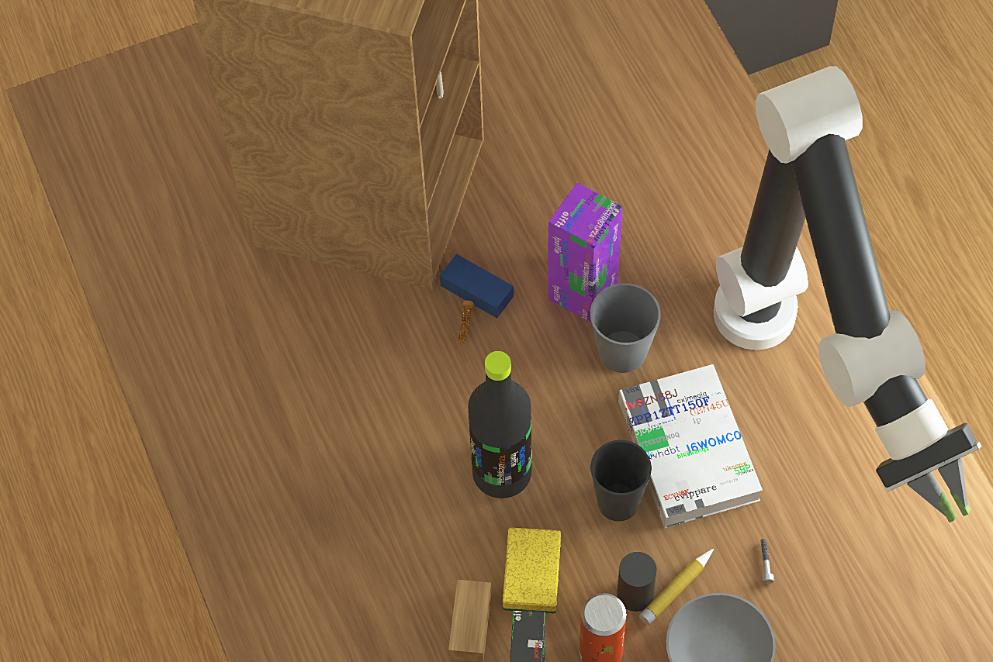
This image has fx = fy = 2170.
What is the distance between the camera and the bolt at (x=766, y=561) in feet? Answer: 8.8 ft
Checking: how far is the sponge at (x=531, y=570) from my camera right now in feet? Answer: 8.8 ft
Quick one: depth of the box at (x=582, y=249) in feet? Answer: 8.9 ft
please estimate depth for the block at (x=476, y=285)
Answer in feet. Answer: 9.4 ft
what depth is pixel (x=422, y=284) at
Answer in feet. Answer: 9.5 ft
